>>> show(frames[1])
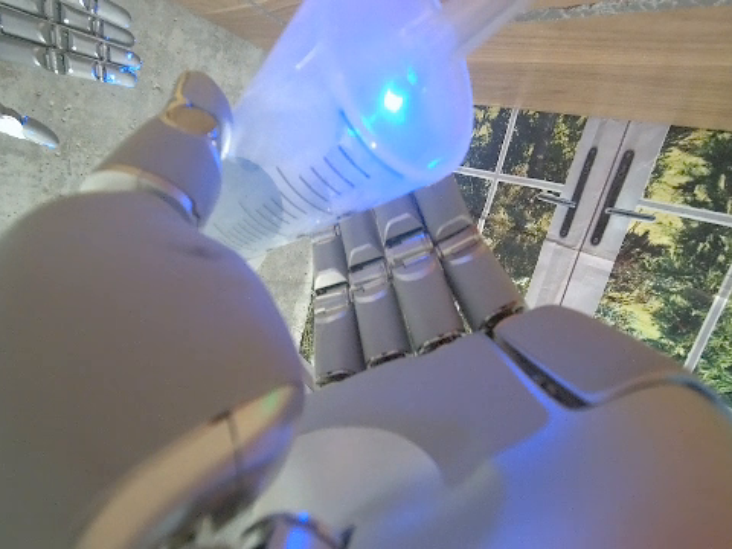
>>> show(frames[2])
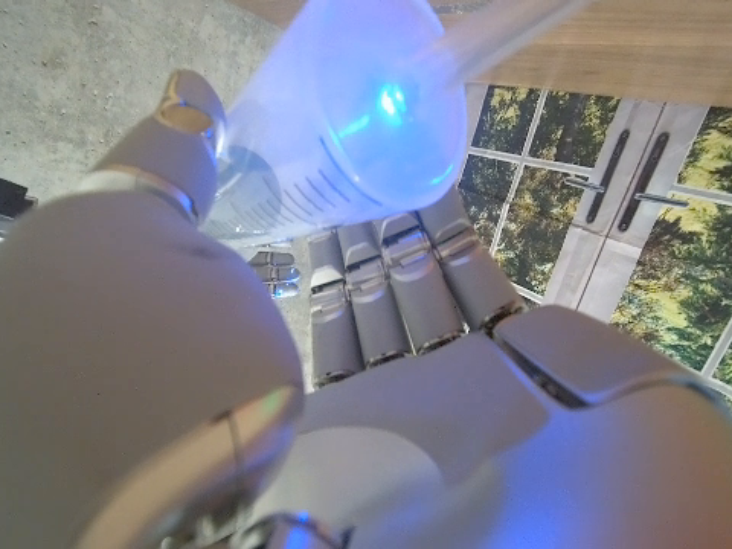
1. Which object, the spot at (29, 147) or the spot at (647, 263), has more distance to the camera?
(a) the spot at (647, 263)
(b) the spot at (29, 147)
(b) the spot at (29, 147)
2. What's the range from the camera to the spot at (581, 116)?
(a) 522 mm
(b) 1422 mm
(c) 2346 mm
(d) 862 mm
(a) 522 mm
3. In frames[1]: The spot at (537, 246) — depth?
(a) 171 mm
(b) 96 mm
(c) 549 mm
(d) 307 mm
(c) 549 mm
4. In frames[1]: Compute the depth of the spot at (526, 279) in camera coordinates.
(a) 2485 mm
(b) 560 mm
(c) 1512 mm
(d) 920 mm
(b) 560 mm
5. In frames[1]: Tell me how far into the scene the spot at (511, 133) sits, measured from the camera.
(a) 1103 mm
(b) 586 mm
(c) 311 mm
(b) 586 mm
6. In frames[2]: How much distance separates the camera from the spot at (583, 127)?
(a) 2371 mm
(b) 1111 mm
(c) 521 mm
(c) 521 mm
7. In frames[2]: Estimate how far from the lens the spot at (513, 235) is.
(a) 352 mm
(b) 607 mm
(b) 607 mm
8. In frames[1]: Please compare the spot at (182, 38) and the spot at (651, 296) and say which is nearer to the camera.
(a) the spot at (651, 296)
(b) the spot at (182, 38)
(a) the spot at (651, 296)
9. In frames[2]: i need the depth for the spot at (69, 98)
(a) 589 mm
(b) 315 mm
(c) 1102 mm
(a) 589 mm
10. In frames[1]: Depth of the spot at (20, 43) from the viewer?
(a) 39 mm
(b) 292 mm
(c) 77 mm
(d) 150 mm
(b) 292 mm
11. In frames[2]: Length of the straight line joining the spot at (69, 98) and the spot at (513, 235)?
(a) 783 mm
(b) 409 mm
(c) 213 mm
(a) 783 mm
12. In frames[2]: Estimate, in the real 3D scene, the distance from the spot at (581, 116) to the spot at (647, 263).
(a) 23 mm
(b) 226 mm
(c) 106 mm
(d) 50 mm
(b) 226 mm
